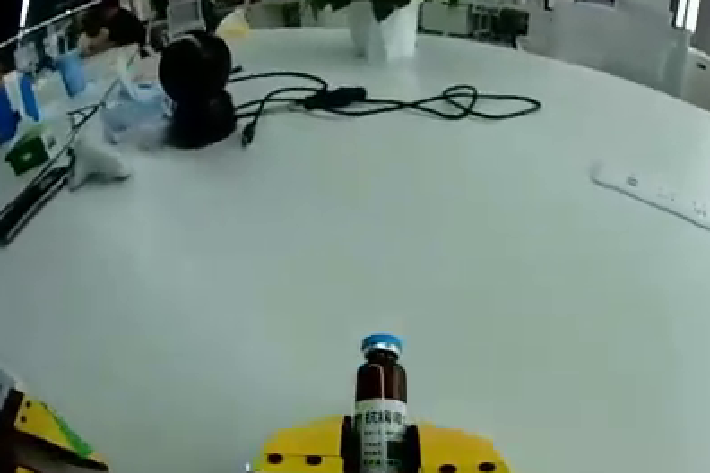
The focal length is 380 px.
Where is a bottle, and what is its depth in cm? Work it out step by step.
Pixel: (380, 380)
Edges: (355, 404), (406, 404)
Size in the image = 406 - 355 = 51 px
Real size ≈ 1.5 cm
Distance = focal length · real size / size in the image = 380 · 1.5 / 51 = 11.2 cm
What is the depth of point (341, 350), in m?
0.203
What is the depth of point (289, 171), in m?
0.359
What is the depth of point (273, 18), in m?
4.093
